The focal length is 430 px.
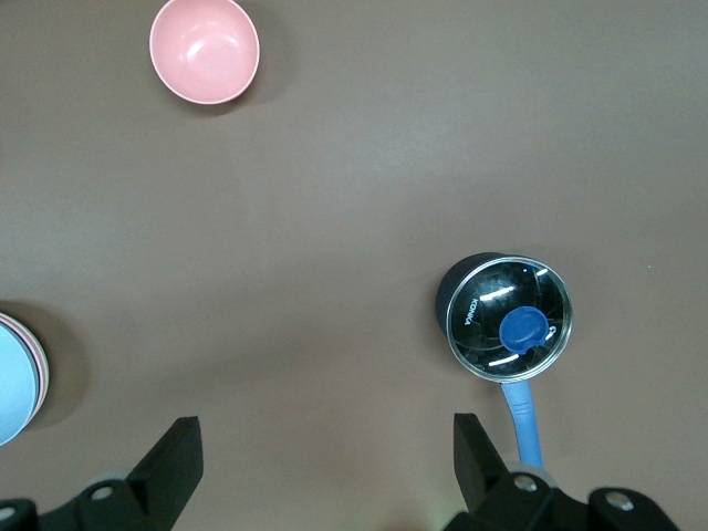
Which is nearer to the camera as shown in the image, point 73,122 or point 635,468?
point 73,122

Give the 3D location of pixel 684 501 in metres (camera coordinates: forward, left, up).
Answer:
(0.722, -0.555, -0.398)

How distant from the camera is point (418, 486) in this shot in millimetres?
697

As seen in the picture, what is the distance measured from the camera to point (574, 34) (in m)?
0.60

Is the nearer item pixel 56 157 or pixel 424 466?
pixel 56 157

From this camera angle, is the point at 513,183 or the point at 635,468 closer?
the point at 513,183

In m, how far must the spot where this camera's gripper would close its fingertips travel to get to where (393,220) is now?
0.49

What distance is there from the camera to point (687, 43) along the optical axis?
1.985ft

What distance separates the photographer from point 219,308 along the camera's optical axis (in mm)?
642

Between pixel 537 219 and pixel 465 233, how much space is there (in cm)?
11.0

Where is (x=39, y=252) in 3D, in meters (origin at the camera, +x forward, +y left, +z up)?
(0.619, 0.464, 0.021)

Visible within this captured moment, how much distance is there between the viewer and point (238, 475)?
68.1cm

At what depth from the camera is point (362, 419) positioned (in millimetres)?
676

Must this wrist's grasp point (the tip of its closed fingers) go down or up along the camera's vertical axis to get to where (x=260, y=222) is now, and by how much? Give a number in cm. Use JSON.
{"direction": "up", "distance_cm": 12.5}

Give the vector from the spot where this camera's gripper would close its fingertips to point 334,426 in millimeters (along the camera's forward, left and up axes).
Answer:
(512, 24, -192)

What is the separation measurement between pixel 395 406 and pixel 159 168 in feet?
1.65

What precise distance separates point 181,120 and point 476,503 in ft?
2.03

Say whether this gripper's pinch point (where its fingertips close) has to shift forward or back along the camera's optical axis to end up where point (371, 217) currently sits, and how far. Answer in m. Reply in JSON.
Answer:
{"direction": "forward", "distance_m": 0.466}

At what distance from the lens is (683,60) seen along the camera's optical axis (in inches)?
23.97

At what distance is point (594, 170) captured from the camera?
63.1 centimetres

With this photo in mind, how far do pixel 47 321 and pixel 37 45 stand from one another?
15.25 inches

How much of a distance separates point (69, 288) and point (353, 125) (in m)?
0.48

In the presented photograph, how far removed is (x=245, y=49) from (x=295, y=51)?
0.07 m

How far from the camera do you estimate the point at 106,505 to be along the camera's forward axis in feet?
0.33

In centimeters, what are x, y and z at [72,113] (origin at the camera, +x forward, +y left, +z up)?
(59.3, 39.8, 21.5)
